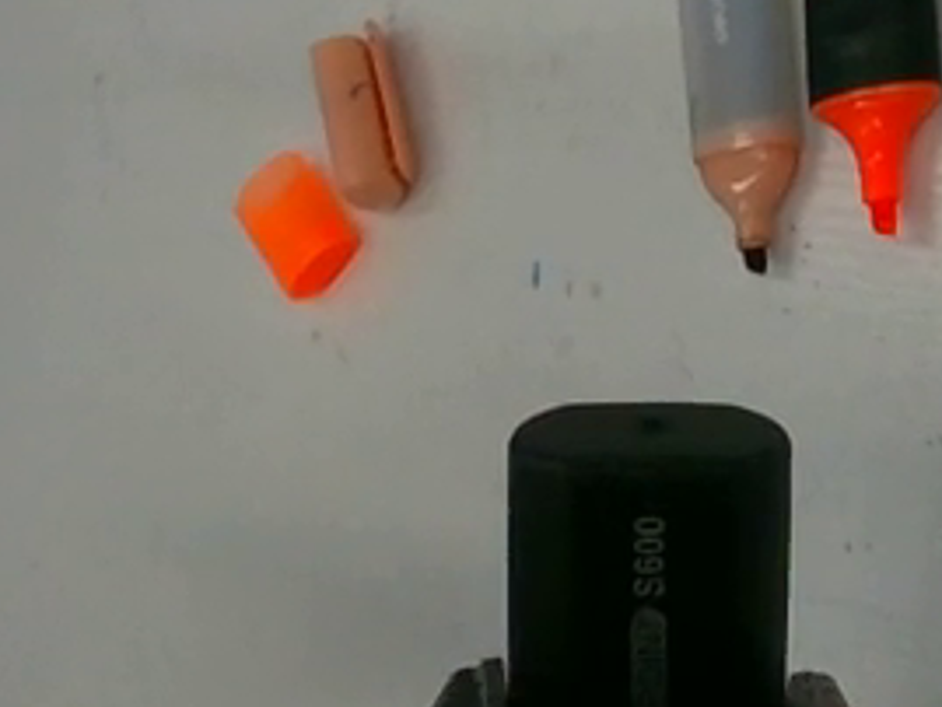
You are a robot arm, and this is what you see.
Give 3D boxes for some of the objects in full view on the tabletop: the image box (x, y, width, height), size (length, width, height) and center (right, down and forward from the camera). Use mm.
tan pen cap: [312, 24, 108, 186]; [43, 15, 21]; [-22, -57, 355] mm
orange pen cap: [235, 154, 126, 147]; [33, 23, 16]; [-43, -33, 376] mm

